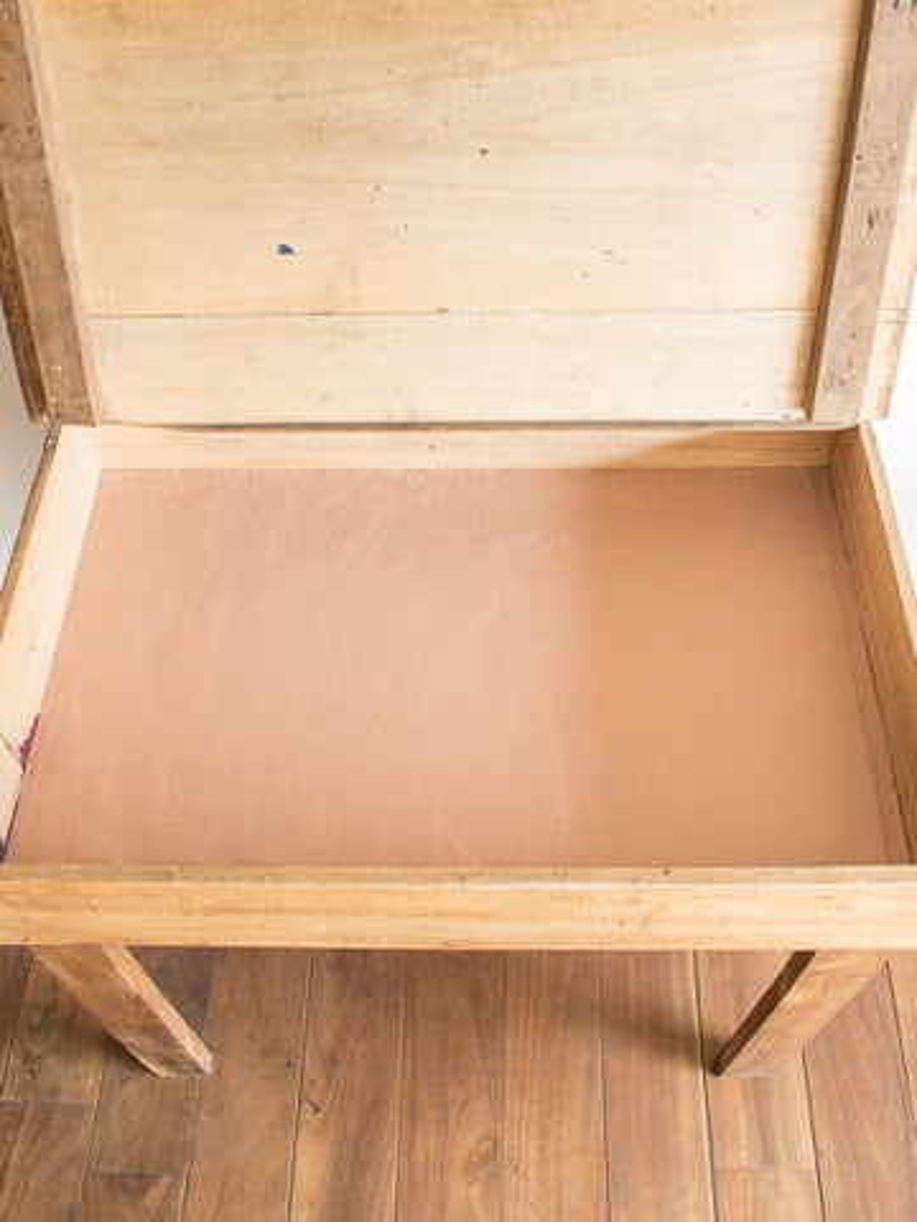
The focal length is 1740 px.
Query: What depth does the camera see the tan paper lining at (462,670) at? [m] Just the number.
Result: 1.319
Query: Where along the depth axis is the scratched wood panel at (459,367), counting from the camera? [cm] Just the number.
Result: 132.3
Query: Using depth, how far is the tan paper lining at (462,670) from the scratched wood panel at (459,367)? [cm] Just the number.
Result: 23.0
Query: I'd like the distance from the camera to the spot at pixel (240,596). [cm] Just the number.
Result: 136.4
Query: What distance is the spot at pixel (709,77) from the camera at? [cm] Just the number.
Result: 122.5
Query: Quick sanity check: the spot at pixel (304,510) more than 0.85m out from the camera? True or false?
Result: True
